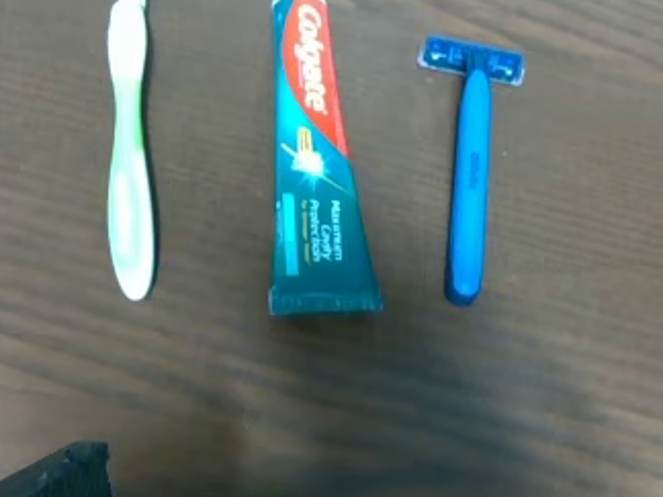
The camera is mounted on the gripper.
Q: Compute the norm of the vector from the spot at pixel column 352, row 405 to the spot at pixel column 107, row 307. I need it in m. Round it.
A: Estimated: 0.08 m.
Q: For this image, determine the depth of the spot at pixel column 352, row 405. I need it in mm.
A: The spot at pixel column 352, row 405 sits about 196 mm away.
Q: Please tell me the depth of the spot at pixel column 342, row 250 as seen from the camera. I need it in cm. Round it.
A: It's about 21 cm away.
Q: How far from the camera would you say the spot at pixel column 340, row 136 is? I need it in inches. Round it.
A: Looks like 9 in.
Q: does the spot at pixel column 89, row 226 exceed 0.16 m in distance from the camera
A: yes
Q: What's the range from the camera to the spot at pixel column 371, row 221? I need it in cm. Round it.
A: The spot at pixel column 371, row 221 sits about 23 cm away.
